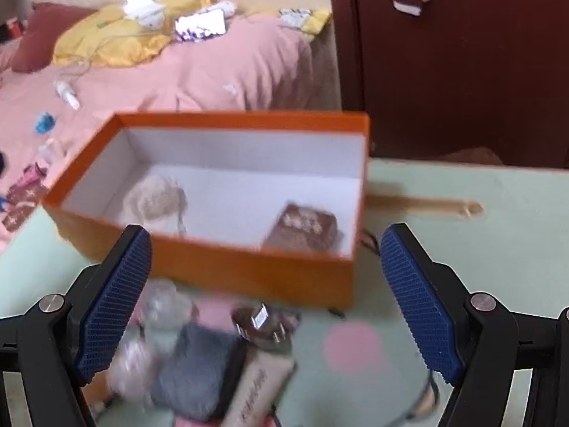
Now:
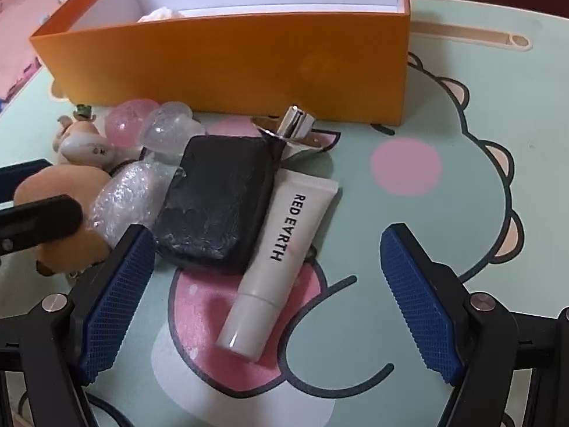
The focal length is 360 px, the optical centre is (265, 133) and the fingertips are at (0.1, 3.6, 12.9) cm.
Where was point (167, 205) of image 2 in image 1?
[165, 375]
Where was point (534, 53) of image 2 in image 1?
[487, 222]
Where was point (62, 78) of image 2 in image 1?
[68, 236]
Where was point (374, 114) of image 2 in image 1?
[328, 305]
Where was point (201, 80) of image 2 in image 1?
[188, 270]
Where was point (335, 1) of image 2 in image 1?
[306, 175]
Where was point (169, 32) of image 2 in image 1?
[162, 241]
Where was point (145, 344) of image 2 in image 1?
out of view
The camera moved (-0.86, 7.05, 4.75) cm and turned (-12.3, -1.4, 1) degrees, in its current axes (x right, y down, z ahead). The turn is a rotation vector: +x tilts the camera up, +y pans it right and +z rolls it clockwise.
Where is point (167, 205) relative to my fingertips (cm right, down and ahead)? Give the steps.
Match in image 1: (165, 375)
Lens distortion: too large to triangulate
Depth by eye ≈ 14.2 cm
Right of the camera = (x − centre x) × depth ÷ focal length = (167 − 265) × 14.2 ÷ 360 = -3.9 cm
Down from the camera = (y − centre y) × depth ÷ focal length = (205 − 133) × 14.2 ÷ 360 = 2.8 cm
From the fingertips = (right, down, depth) − fingertips = (-3.9, 2.8, 14.2) − (0.1, 3.6, 12.9) = (-4.0, -0.8, 1.3) cm
Would closing now pinch that exact spot? maybe
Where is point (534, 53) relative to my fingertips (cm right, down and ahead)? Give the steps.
Match in image 1: (487, 222)
Lens distortion: too large to triangulate
Depth by eye ≈ 19.4 cm
Right of the camera ≈ 18.7 cm
Down from the camera ≈ -5.6 cm
From the fingertips = (right, down, depth) − fingertips = (18.7, -5.6, 19.4) − (0.1, 3.6, 12.9) = (18.6, -9.2, 6.5) cm
Would closing now pinch that exact spot? no
